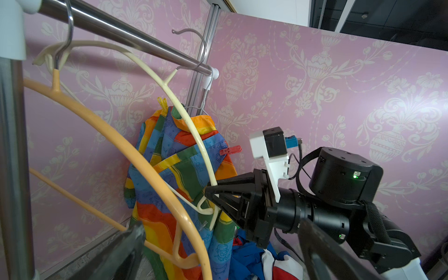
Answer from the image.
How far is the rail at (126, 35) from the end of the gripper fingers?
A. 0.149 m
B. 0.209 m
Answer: B
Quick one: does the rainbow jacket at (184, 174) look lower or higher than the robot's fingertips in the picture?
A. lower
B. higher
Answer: B
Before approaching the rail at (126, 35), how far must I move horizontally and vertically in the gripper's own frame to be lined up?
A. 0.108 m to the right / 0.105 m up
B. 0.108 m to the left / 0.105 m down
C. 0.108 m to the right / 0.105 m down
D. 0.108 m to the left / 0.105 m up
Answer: D
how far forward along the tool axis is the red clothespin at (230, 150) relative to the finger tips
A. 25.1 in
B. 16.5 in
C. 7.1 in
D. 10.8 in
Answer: D
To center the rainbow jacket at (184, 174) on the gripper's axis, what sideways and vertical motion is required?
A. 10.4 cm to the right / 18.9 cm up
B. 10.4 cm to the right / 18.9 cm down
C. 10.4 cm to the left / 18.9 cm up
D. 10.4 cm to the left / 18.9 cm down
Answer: D
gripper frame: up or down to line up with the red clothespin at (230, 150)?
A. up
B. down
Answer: B
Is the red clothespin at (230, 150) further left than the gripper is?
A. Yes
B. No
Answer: B
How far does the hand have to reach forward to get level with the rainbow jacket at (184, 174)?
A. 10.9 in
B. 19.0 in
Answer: A
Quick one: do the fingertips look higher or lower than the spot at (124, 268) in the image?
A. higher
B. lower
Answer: A
